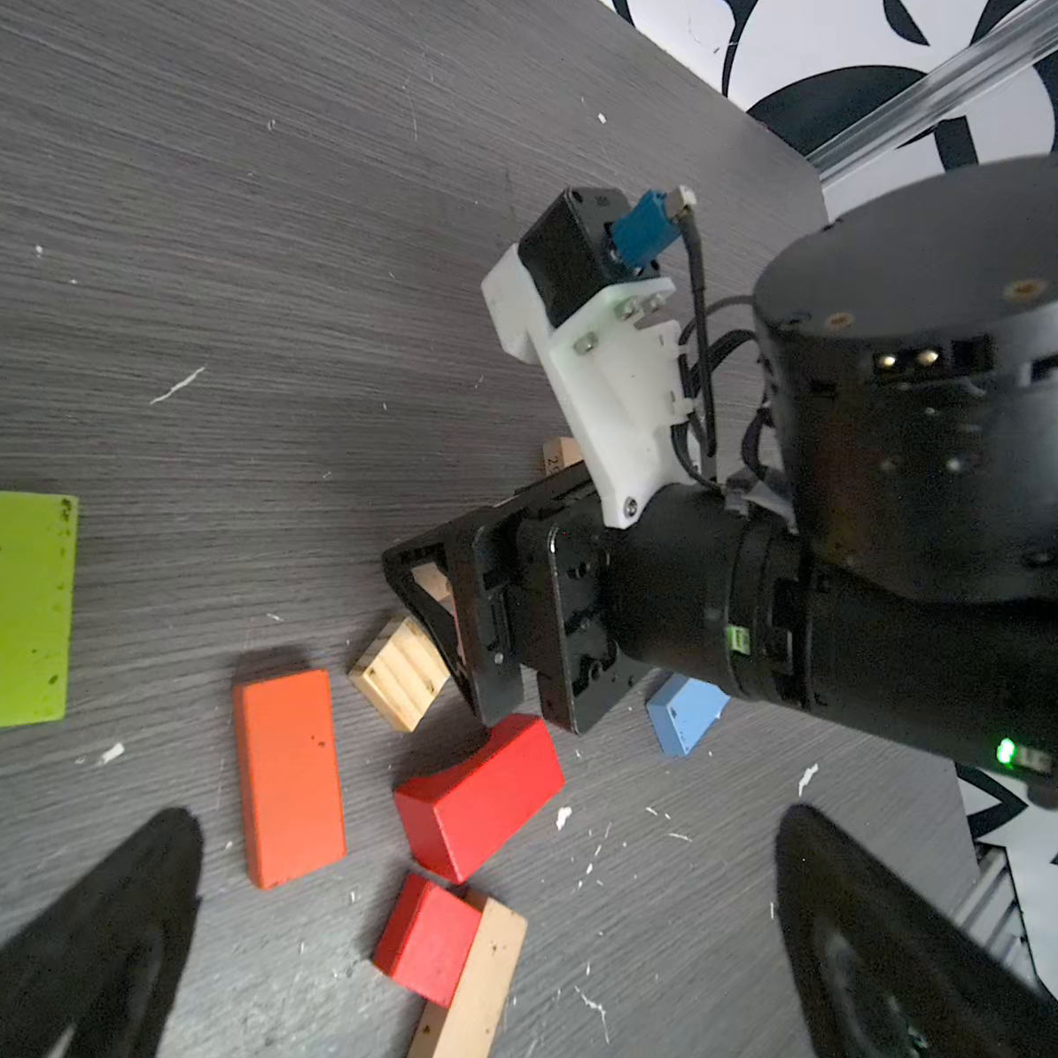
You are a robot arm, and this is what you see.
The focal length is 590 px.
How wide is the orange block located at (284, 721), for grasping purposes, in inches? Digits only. 1.2
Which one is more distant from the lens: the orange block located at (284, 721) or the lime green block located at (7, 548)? orange block
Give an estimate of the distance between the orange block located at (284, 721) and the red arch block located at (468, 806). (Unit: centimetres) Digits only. 7.4
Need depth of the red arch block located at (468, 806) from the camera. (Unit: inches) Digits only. 8.6
